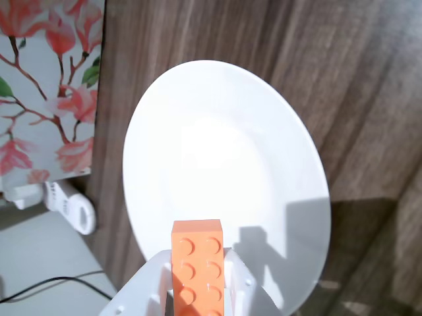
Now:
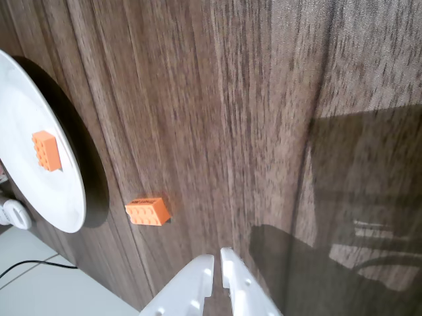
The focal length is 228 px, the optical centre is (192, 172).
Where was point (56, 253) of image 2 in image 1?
[100, 269]
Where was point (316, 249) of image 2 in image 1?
out of view
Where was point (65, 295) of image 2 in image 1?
out of view
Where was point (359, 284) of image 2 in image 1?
out of view
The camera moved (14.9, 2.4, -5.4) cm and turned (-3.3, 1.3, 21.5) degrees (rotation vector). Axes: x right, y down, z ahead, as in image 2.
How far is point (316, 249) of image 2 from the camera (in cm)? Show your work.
In image 1: out of view, so can't triangulate
Depth ≈ 11.3 cm
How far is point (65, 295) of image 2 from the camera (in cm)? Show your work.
In image 1: out of view, so can't triangulate
Depth ≈ 33.7 cm
